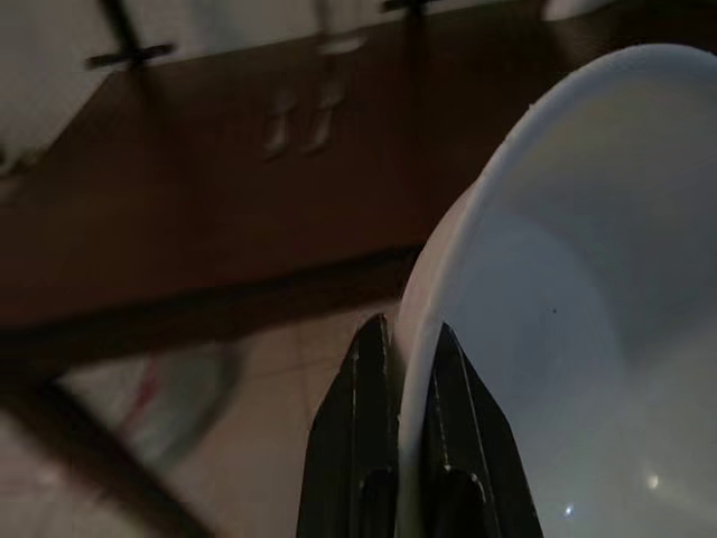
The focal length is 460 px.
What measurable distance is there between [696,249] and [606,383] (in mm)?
47

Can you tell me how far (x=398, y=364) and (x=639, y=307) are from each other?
94 millimetres

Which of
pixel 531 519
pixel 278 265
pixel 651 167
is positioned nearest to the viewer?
pixel 531 519

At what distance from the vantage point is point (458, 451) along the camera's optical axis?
0.216 feet

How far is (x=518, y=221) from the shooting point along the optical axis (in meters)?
0.120

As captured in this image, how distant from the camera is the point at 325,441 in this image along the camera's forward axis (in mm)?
70

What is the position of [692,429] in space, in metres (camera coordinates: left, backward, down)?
(-0.100, -0.136, 0.048)

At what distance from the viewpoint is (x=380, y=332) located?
88 millimetres

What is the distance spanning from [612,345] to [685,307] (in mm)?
23

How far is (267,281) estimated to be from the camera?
1.008ft

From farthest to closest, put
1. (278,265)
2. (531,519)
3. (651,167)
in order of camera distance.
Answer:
1. (278,265)
2. (651,167)
3. (531,519)

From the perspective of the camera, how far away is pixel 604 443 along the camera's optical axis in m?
0.139

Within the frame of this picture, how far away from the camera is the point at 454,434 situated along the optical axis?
2.67 inches

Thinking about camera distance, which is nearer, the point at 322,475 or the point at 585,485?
the point at 322,475

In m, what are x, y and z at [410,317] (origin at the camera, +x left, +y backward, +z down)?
(-0.009, -0.081, 0.008)

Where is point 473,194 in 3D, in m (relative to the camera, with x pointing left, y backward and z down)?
(-0.017, -0.070, -0.012)

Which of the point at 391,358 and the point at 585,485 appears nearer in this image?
the point at 391,358

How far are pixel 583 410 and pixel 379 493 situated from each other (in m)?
0.099

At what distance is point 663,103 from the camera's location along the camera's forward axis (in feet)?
0.303

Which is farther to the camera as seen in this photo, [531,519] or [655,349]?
[655,349]

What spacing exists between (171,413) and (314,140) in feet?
2.250

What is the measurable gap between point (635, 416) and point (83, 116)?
0.848 metres

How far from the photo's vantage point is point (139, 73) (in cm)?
84.5
